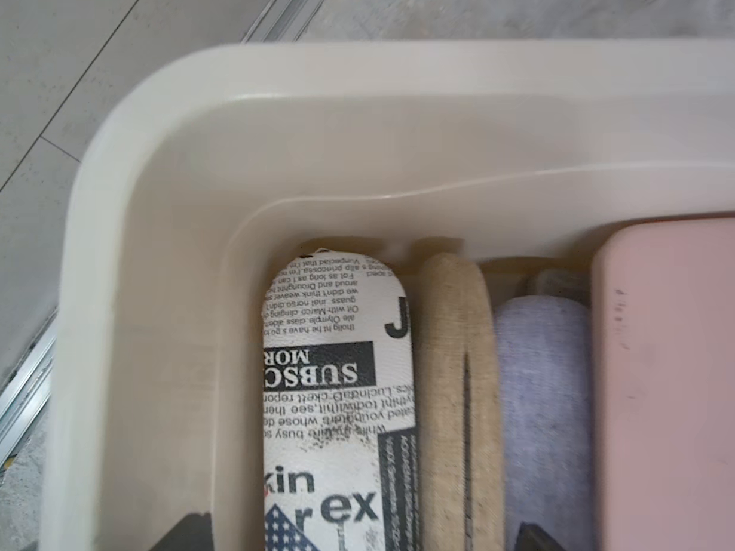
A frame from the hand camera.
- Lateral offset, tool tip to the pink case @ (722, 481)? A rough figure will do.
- 13 cm right.
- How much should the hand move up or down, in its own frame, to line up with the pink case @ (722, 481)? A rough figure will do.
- 3 cm down.
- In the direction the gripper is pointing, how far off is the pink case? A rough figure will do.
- Roughly 4 cm.
